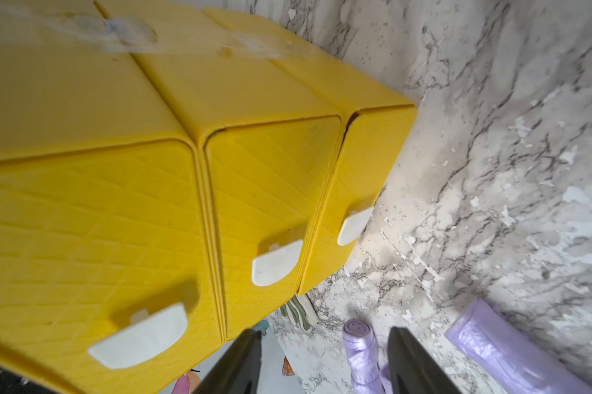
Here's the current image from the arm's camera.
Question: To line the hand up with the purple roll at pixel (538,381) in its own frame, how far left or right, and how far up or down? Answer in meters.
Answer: Right by 0.129 m / down by 0.059 m.

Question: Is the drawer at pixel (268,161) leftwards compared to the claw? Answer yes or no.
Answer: Yes.

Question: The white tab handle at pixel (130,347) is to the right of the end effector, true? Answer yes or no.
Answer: No.

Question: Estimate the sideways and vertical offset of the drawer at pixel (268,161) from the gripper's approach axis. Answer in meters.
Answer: Left by 0.022 m / up by 0.060 m.

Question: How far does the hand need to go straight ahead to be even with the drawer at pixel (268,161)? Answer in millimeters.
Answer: 36 mm.

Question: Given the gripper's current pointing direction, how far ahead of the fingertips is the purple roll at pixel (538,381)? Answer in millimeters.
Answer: 21 mm.

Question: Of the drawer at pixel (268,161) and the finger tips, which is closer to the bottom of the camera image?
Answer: The finger tips.

